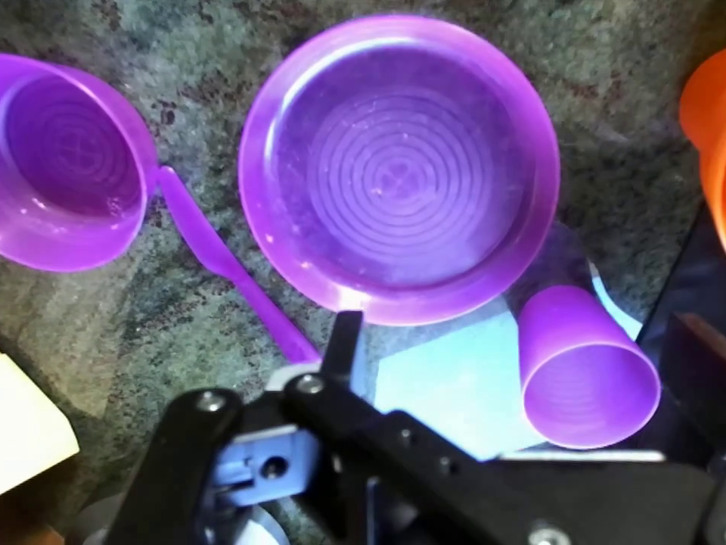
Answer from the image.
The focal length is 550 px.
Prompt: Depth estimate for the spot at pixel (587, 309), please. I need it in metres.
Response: 0.320 m.

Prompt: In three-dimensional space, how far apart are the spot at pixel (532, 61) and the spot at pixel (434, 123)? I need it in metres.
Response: 0.063 m.

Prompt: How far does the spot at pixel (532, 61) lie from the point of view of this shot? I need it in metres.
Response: 0.302 m.

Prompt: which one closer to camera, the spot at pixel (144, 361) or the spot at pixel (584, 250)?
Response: The spot at pixel (584, 250).

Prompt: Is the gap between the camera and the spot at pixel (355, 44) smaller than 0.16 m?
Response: No.

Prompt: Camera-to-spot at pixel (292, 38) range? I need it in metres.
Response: 0.311 m.

